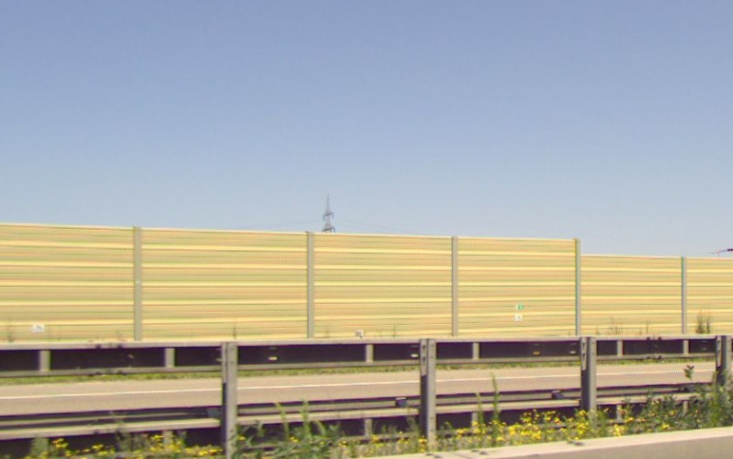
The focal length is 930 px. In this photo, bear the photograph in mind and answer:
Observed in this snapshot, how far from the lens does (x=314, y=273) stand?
2892 centimetres

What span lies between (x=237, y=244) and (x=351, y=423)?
876 inches

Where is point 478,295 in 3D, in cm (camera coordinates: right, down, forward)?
(381, 213, 3123)

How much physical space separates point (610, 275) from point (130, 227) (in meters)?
16.8

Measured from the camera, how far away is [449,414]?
6.47 meters

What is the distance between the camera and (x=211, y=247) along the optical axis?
27.7m

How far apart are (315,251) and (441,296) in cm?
455

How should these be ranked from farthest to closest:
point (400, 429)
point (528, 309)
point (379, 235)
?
point (528, 309) > point (379, 235) > point (400, 429)

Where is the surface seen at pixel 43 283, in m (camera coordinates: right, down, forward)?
(-8.41, 1.41, 25.92)

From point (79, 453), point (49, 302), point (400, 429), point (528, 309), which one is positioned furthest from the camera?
point (528, 309)

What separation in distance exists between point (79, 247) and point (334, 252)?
729 centimetres

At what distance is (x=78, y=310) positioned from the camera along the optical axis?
2617cm

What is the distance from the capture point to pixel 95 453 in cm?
498

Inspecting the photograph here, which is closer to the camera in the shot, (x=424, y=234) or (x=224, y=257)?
(x=224, y=257)

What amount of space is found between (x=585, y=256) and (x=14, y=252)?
18.4 meters

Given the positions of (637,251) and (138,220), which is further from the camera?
(637,251)

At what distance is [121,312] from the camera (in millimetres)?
26624

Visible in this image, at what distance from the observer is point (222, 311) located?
1092 inches

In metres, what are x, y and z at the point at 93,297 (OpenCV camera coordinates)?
(-7.28, 1.82, 26.36)

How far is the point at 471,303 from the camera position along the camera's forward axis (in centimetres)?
3095

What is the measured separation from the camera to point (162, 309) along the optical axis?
27.0 meters

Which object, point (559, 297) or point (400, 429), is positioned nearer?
point (400, 429)

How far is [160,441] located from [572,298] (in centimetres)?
2877
